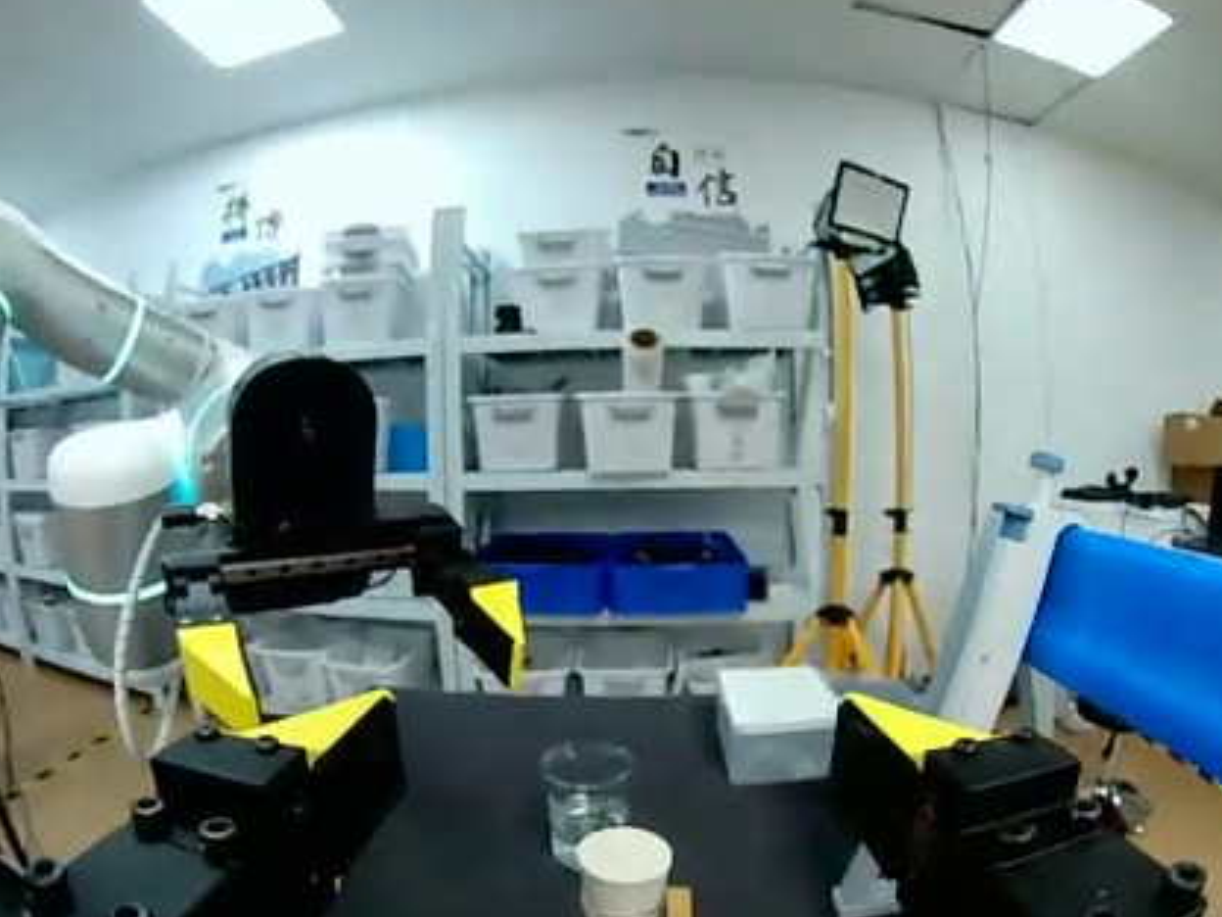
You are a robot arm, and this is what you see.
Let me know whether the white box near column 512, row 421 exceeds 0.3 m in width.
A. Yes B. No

B.

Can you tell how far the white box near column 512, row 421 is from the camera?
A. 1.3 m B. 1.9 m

B.

